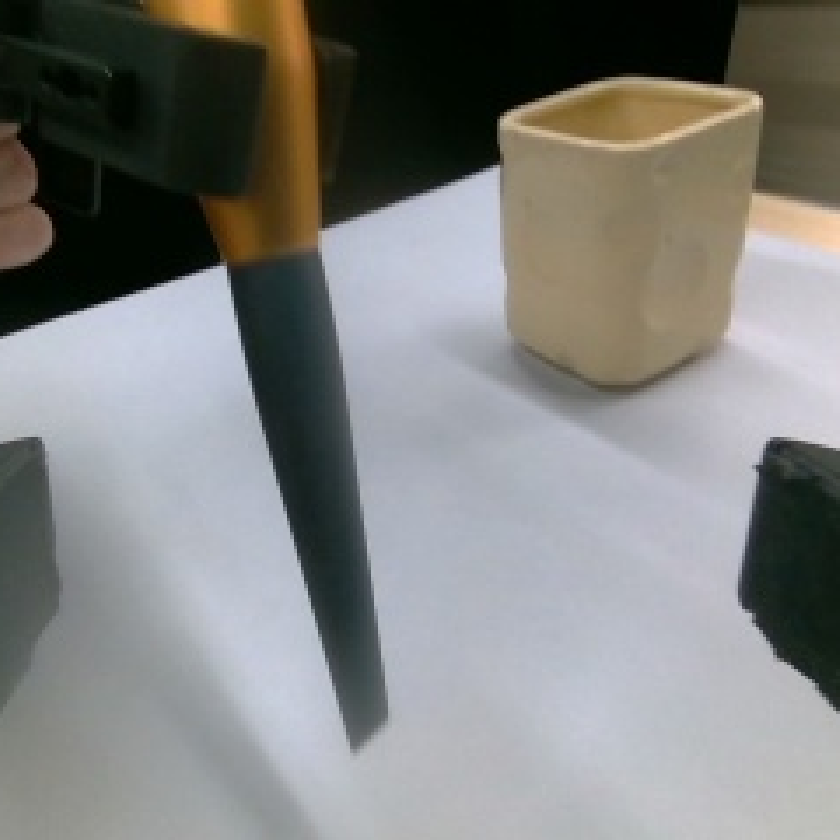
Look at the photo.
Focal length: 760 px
Input: If I pad the canvas so the cup ends up centred, which side needs the extra padding, left or right?
Output: right
Input: Which way should the cup slide to reach the farther side edge of the photo, right or left?
Output: left
